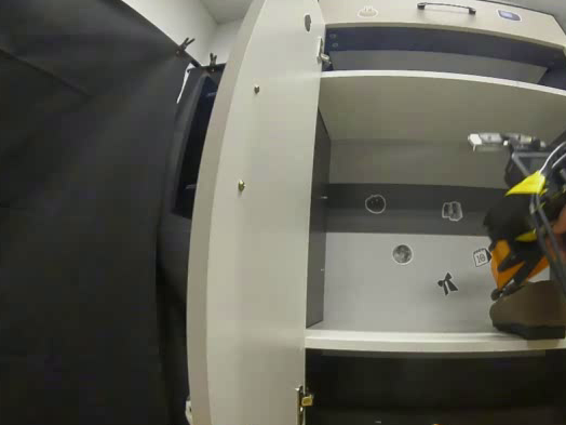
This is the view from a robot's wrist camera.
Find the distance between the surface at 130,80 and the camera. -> 81.6 cm.
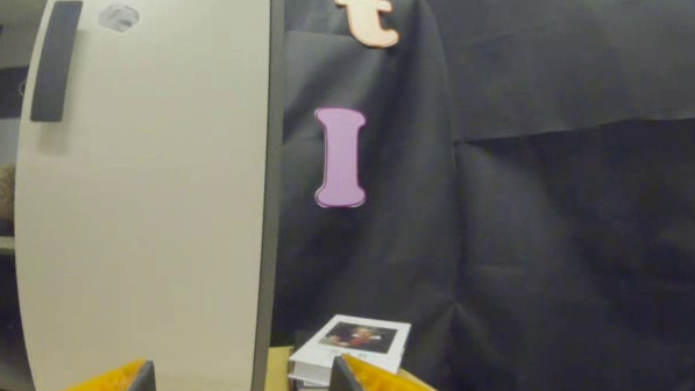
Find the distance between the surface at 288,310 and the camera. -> 93.9 cm.
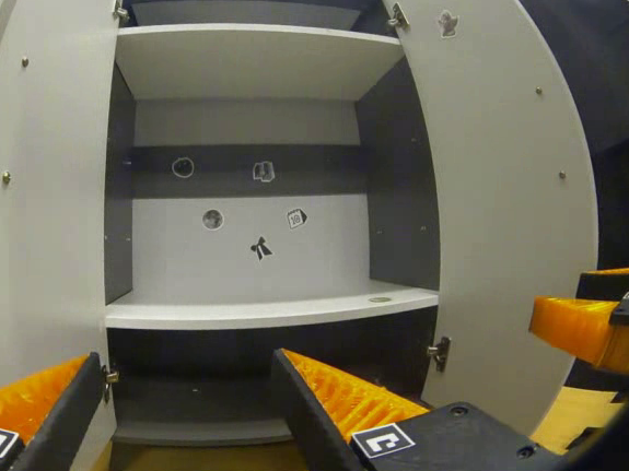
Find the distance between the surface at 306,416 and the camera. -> 10.9 cm.
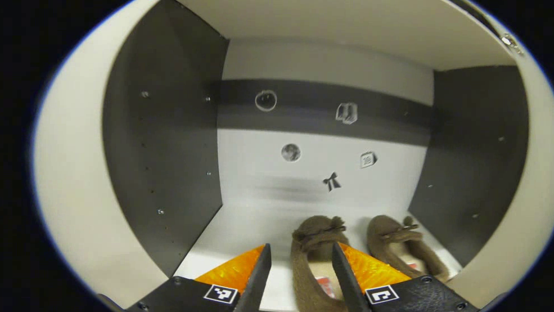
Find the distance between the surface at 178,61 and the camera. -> 19.1 cm.
